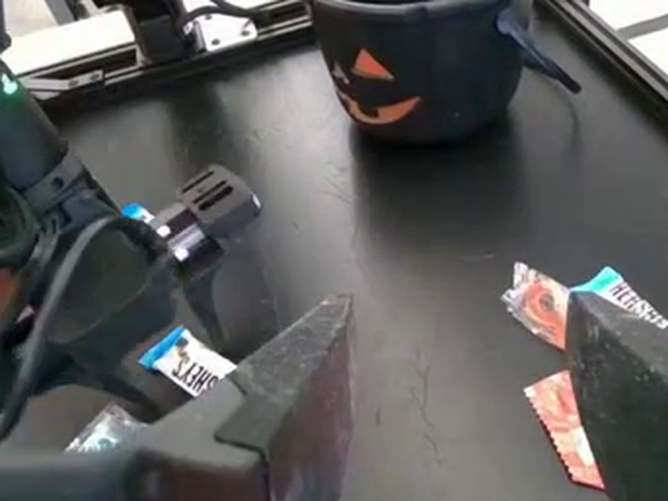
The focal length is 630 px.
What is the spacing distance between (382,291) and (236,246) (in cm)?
11.7

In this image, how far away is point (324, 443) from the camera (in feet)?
0.268

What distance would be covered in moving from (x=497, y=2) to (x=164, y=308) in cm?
27.0

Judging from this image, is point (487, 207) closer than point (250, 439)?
No

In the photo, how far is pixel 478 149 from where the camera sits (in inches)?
19.15

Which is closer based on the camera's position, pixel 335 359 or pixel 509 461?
pixel 335 359

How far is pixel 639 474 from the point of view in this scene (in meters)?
0.078

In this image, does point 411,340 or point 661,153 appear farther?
point 661,153

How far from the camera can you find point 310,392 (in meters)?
0.074

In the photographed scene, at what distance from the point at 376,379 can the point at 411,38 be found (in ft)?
0.697

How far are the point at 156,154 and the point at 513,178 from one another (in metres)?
0.299

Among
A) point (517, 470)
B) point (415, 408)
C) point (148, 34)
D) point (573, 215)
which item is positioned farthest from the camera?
point (148, 34)

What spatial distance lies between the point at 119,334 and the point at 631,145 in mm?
379

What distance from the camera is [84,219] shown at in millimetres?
306

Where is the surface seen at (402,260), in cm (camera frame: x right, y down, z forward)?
(4.7, 0.6, 42.9)

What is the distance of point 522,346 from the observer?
37.0 cm

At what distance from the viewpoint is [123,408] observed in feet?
1.294

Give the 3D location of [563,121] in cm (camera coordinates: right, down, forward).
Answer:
(18.4, -10.3, 48.9)

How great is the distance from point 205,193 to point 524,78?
31.4cm

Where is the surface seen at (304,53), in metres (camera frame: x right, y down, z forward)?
(-0.027, -0.192, 0.618)

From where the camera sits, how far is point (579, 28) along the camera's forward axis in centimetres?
54.8

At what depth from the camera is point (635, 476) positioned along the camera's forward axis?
0.080m

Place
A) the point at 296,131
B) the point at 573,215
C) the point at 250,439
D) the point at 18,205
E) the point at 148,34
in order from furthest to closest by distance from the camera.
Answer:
the point at 148,34 > the point at 296,131 > the point at 573,215 > the point at 18,205 > the point at 250,439
